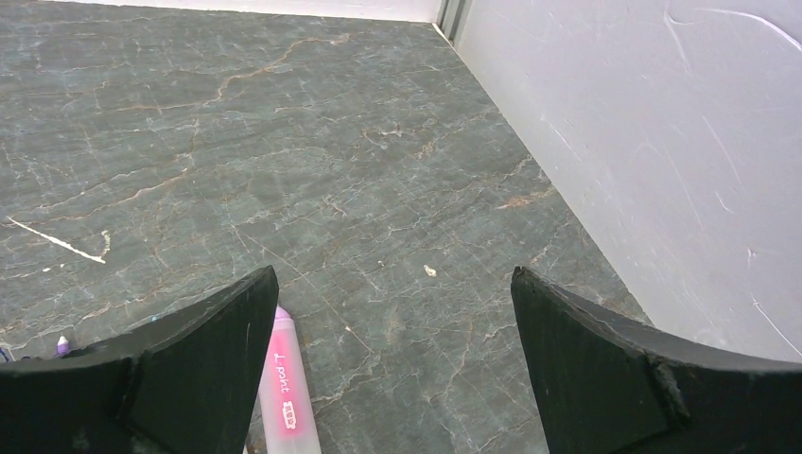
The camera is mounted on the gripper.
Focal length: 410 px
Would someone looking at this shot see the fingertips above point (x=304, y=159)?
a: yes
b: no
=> b: no
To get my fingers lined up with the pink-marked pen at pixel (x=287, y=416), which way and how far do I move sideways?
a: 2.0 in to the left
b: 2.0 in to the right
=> a: 2.0 in to the left
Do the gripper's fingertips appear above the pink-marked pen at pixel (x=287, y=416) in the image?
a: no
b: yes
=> b: yes
